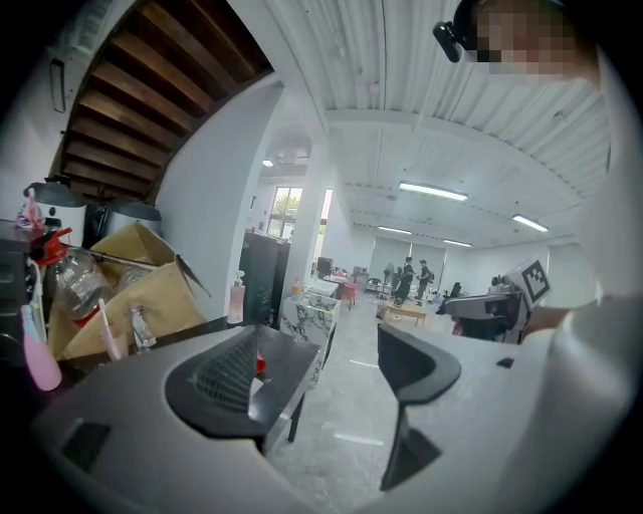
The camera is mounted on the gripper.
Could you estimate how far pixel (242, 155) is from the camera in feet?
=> 3.1ft
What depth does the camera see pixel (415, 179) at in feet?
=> 7.9ft
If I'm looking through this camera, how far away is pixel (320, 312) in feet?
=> 3.9ft
